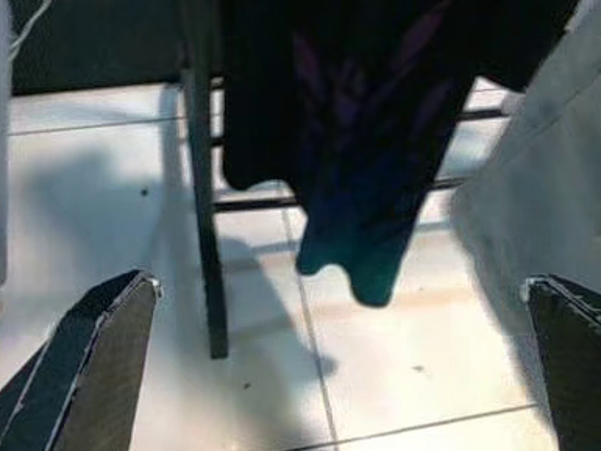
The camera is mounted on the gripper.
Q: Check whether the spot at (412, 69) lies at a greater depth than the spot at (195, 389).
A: No
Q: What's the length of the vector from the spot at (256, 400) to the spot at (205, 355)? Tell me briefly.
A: Roughly 90 mm.
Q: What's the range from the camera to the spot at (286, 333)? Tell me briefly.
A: About 863 mm from the camera.
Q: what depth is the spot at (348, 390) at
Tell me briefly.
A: Its depth is about 830 mm.
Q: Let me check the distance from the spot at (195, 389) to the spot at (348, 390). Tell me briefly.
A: ~197 mm
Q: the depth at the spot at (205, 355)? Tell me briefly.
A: That's 835 mm.
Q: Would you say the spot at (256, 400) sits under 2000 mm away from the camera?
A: Yes
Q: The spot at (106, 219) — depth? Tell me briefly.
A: That's 925 mm.
